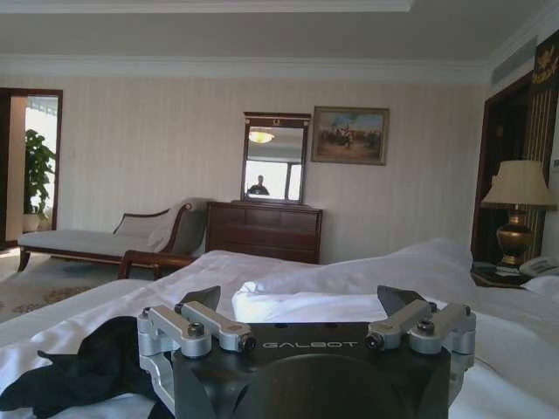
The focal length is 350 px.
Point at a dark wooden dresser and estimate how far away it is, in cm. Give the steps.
Location: (282, 231)
Edge pixels: (207, 228), (320, 235)
Size in pixels = sqrt((320 - 207)**2 + (235 - 228)**2) = 113 px
Actual size ~ 111.7 cm
Distance = focal length * actual size / size in pixels = 350 * 111.7 / 113 = 346.0 cm
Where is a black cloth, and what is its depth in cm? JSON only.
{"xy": [103, 371], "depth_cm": 50.3}
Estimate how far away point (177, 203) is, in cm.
362.3
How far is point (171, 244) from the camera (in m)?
3.250
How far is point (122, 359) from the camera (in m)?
0.517
